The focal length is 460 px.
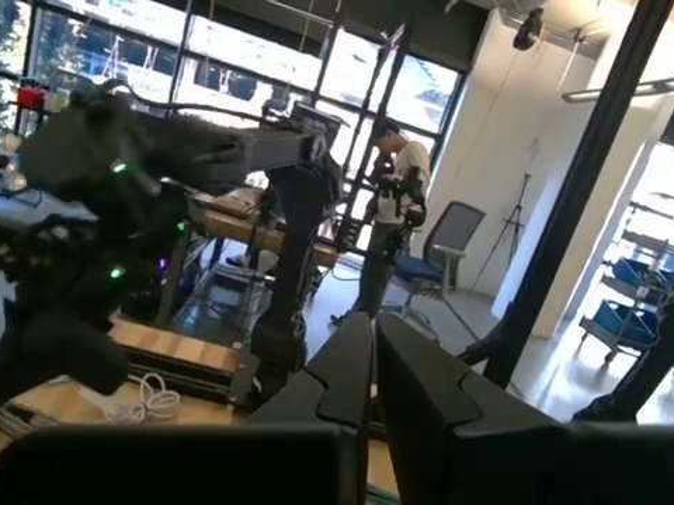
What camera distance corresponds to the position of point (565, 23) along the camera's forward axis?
3.94 metres

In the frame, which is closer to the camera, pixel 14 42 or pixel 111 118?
pixel 111 118

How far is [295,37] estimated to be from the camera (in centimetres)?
411.2

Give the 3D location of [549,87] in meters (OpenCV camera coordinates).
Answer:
(1.933, -1.500, 4.142)

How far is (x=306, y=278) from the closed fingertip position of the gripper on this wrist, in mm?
574

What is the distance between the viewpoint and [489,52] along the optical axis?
13.525 feet

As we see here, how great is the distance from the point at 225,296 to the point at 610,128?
239.0 centimetres

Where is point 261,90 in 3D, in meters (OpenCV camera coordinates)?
(-0.684, -1.470, 4.127)

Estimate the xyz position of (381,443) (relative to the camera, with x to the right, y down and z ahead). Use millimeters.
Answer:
(74, 321, 757)

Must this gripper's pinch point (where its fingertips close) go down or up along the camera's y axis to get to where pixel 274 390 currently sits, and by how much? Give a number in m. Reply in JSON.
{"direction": "down", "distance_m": 0.207}

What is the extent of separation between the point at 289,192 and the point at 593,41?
453.0cm

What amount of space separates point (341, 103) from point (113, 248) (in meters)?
4.08

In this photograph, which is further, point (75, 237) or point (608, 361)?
point (608, 361)

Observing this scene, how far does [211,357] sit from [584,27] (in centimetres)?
443.3

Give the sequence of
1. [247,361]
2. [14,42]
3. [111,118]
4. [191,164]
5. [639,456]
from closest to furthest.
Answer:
[639,456], [111,118], [191,164], [247,361], [14,42]

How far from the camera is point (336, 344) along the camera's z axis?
86 mm

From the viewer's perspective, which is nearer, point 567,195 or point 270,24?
point 567,195

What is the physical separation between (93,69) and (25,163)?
4.55 metres

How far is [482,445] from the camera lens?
48 mm

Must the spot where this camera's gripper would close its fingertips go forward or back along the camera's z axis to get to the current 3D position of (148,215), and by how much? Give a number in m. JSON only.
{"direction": "forward", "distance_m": 0.228}

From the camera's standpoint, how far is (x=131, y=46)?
4.02 metres

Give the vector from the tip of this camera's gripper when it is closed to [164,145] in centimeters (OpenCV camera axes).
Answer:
(-13.9, -10.1, 23.2)

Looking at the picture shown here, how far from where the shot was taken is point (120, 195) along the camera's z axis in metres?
0.30

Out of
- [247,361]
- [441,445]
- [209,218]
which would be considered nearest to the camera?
[441,445]

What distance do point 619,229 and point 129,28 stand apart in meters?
4.81

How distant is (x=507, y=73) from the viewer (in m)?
4.14

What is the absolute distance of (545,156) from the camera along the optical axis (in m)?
4.27
